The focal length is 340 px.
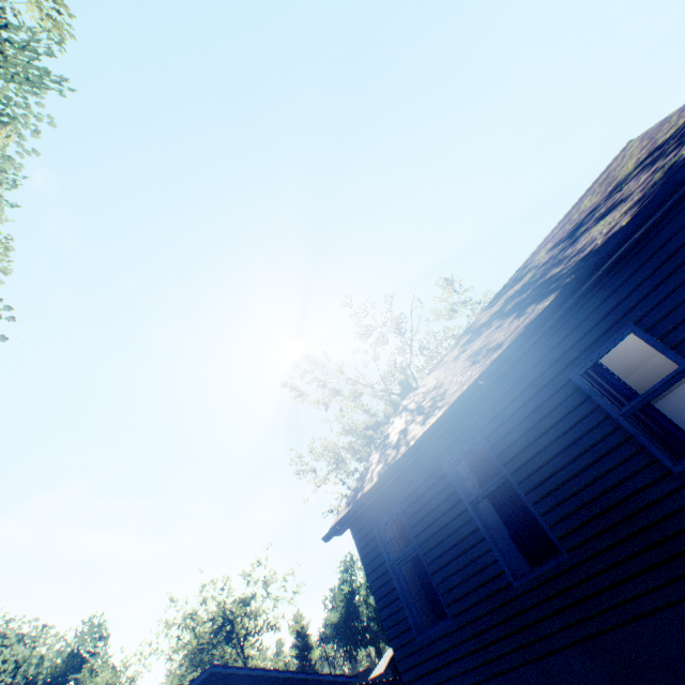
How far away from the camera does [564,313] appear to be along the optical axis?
17.0ft

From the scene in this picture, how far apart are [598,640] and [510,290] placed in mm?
7722

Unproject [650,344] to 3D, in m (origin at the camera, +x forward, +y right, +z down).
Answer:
(4.36, 3.91, 0.02)

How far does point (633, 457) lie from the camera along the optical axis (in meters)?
4.34

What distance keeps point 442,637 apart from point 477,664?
2.24ft

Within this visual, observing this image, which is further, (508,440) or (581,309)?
(508,440)

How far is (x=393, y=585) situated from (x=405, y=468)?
7.89ft

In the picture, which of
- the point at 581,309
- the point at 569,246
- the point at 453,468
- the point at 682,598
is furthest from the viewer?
the point at 453,468

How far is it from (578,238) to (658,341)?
3083 millimetres

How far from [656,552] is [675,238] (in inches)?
152

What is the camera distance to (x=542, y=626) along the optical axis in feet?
15.8

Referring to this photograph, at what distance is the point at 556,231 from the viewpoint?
9.87m

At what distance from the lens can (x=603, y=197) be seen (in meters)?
7.23

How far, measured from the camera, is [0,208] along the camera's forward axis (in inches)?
719

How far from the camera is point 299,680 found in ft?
49.6

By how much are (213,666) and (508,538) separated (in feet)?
41.8

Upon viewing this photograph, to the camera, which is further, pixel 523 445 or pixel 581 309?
pixel 523 445

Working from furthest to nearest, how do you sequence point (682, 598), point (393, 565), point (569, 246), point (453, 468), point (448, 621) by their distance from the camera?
1. point (453, 468)
2. point (393, 565)
3. point (569, 246)
4. point (448, 621)
5. point (682, 598)

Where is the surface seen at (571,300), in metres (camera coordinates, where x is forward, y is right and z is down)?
(4.97, 3.32, -0.61)

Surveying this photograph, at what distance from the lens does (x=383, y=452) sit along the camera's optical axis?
952 centimetres

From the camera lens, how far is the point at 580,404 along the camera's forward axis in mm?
4898

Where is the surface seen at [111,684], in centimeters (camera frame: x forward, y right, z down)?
(7438, -5009, 7426)

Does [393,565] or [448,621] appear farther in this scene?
[393,565]
